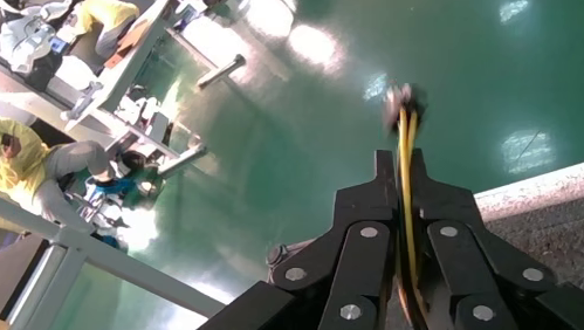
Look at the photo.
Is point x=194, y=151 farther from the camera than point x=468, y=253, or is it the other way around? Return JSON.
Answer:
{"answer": "point x=194, y=151"}
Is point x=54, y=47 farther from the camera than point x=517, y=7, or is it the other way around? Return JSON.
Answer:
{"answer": "point x=54, y=47"}
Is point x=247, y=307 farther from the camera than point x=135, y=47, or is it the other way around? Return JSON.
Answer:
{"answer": "point x=135, y=47"}
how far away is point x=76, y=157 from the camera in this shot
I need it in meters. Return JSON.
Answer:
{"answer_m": 4.15}
